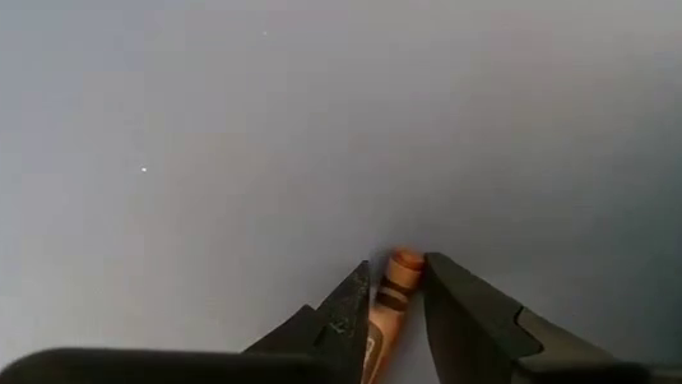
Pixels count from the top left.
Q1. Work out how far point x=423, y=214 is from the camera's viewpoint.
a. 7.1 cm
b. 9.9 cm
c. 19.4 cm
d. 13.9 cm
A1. b

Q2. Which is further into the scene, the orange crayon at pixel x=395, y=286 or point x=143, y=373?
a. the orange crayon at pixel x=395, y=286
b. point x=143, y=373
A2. a

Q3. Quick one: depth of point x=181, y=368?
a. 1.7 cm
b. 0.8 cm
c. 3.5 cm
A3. c

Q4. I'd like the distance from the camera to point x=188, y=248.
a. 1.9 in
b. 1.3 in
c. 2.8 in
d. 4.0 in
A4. d

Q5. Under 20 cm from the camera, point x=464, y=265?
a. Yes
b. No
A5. a

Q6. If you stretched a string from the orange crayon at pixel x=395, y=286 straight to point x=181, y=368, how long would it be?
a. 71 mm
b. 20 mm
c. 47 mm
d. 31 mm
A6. a

